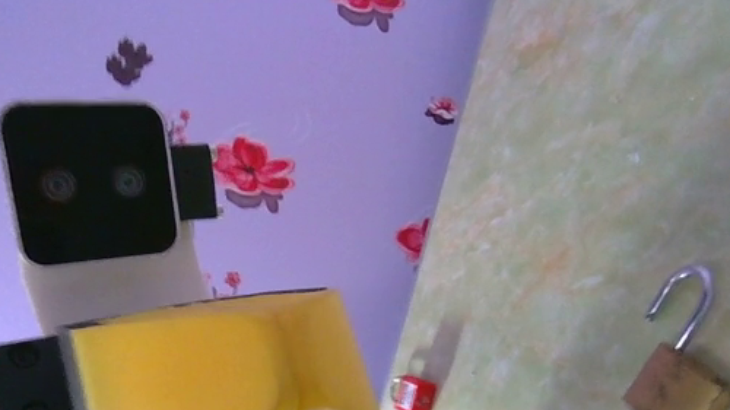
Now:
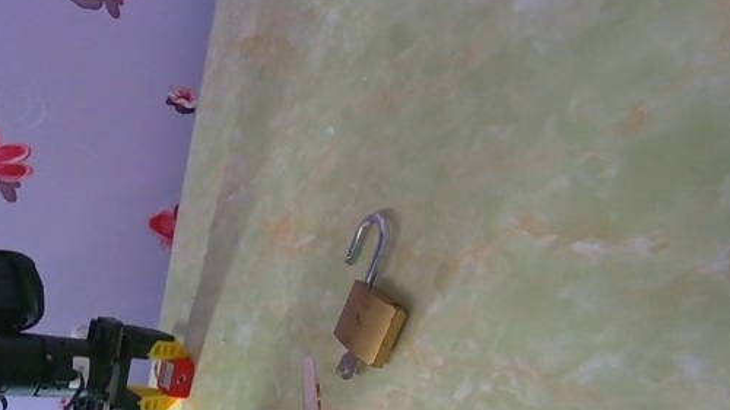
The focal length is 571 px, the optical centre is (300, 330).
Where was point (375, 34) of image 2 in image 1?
[715, 42]
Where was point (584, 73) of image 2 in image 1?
out of view
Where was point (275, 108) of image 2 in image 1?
[559, 127]
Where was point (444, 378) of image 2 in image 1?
out of view
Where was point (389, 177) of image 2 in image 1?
[719, 221]
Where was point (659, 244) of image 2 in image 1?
out of view
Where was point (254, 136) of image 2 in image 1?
[529, 156]
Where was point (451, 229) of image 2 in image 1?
out of view
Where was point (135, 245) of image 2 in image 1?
[380, 258]
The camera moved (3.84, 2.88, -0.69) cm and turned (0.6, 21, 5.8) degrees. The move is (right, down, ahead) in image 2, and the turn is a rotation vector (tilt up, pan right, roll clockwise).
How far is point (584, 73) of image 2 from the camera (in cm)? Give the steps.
Same point in image 1: out of view, so can't triangulate
Estimated depth: about 26.8 cm
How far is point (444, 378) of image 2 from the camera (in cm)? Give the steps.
Same point in image 1: out of view, so can't triangulate
Estimated depth: about 31.1 cm
